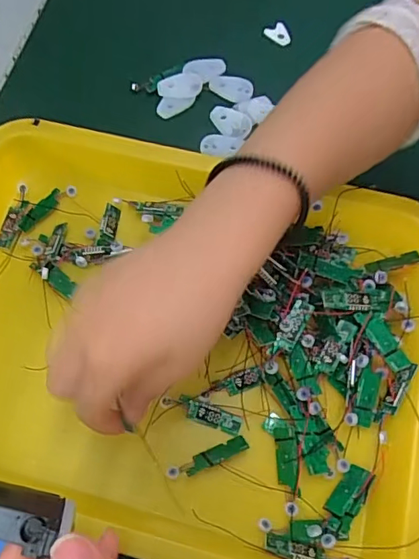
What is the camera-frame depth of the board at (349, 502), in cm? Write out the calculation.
Opposite edges: (363, 467), (330, 534)
True span parallel to the image plane ~ 4.3 cm
Apparent span = sqrt((363 - 330)**2 + (534 - 467)**2) = 75 px
Focal length ~ 480 px
Depth = focal length * true span / apparent span = 480 * 4.3 / 75 = 27.5 cm
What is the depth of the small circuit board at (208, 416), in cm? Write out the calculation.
Opposite edges: (182, 403), (241, 428)
True span parallel to the image plane ~ 4.1 cm
Apparent span = sqrt((241 - 182)**2 + (428 - 403)**2) = 64 px
Depth = focal length * true span / apparent span = 480 * 4.1 / 64 = 30.7 cm
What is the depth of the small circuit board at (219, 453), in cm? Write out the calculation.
Opposite edges: (183, 472), (247, 442)
True span parallel to the image plane ~ 4.4 cm
Apparent span = sqrt((247 - 183)**2 + (472 - 442)**2) = 71 px
Depth = focal length * true span / apparent span = 480 * 4.4 / 71 = 29.7 cm
